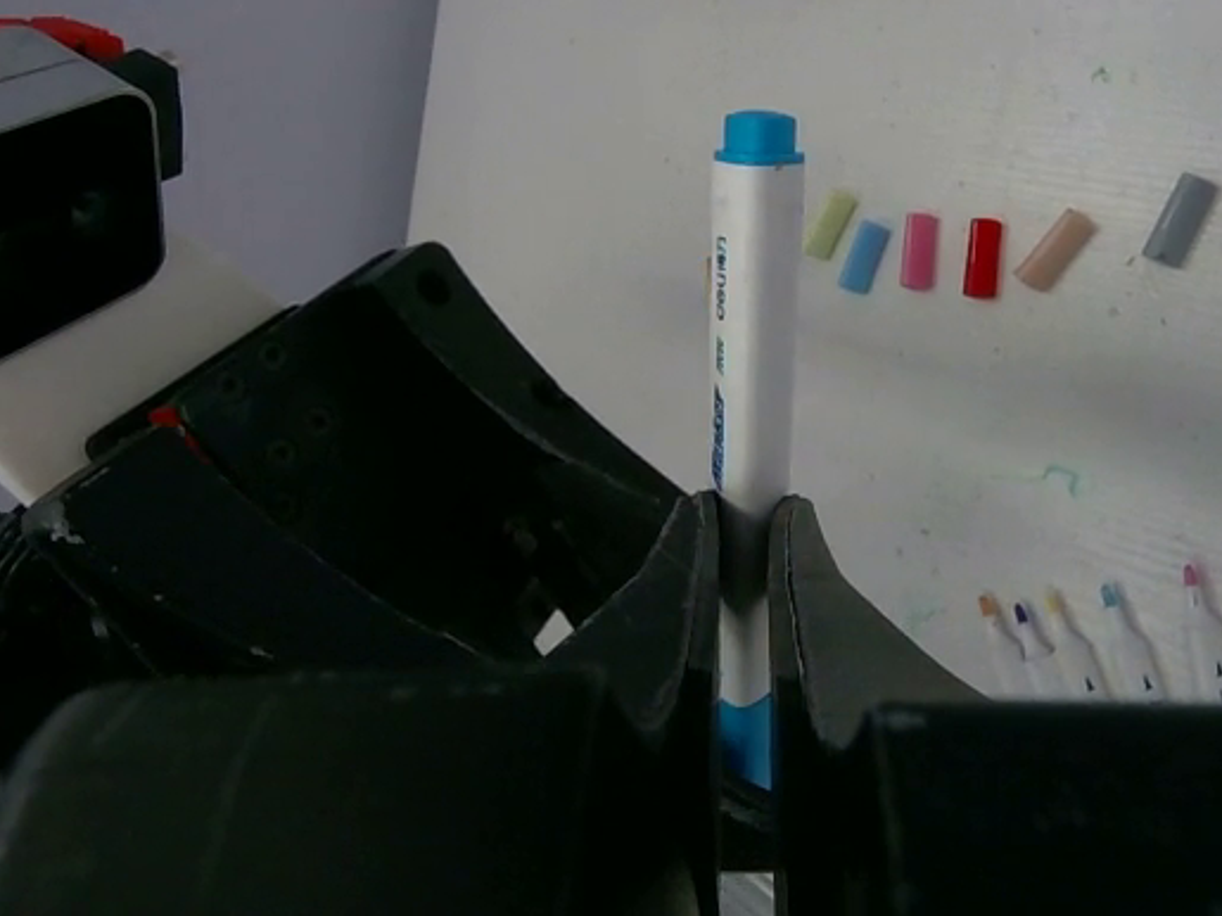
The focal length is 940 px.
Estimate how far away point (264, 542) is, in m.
0.145
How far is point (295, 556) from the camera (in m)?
0.147
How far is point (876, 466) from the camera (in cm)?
40.1
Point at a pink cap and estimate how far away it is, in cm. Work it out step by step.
Pixel: (921, 226)
Endpoints: (916, 288), (923, 214)
Span in pixels = sqrt((923 - 916)**2 + (288 - 214)**2) = 74 px
True span ~ 3.0 cm
Depth = focal length * true span / span in pixels = 940 * 3.0 / 74 = 38.1 cm
